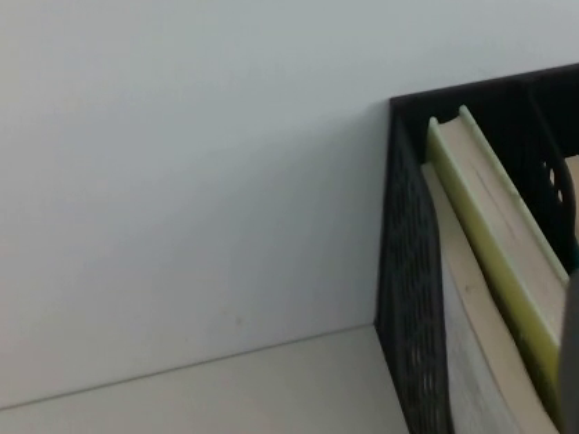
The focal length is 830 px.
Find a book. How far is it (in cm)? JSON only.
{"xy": [523, 268], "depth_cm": 41.8}
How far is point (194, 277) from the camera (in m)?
0.586
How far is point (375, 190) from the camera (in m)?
0.562
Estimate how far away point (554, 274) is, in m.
0.417
